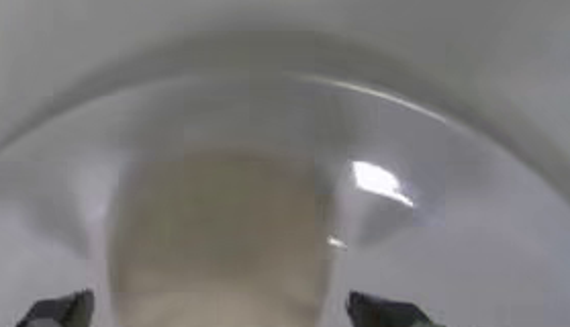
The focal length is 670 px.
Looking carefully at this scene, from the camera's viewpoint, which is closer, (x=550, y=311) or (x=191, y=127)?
(x=191, y=127)

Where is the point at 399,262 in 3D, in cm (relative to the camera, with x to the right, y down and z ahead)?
(4.3, 3.8, 26.6)

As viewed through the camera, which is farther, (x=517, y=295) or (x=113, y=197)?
(x=517, y=295)

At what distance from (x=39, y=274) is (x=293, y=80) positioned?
0.117 m

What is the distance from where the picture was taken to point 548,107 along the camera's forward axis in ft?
0.952

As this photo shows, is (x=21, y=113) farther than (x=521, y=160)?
No

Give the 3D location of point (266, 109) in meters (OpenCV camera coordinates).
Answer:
(-0.007, -0.020, 0.245)

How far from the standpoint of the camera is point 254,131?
0.247 metres

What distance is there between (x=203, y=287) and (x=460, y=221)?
100 mm

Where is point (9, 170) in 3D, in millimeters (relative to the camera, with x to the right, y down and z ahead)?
(-98, 3, 226)

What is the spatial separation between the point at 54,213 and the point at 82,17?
0.261 feet

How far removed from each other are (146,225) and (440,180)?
0.111 m

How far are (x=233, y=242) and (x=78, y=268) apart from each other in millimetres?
59

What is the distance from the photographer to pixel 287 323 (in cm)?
26.0

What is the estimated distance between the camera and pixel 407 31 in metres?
0.281

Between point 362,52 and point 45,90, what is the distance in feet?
0.420

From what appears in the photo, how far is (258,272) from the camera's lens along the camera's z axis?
0.843 ft

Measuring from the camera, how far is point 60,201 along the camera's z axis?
23.5 cm

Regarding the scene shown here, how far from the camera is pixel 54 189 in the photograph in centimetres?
23.4

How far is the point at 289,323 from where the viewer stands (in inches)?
10.24

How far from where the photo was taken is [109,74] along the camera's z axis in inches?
10.17
